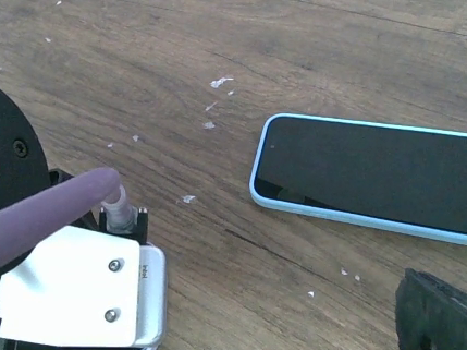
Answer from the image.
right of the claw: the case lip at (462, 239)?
yes

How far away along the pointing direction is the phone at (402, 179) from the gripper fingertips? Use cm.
roughly 17.1 centimetres

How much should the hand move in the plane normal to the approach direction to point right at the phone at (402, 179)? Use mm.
135 millimetres to the right, then 67 millimetres down

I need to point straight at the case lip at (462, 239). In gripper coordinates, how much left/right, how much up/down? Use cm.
15.9 centimetres to the right, then 8.7 centimetres down

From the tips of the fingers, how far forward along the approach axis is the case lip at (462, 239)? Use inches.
roughly 5.3 inches

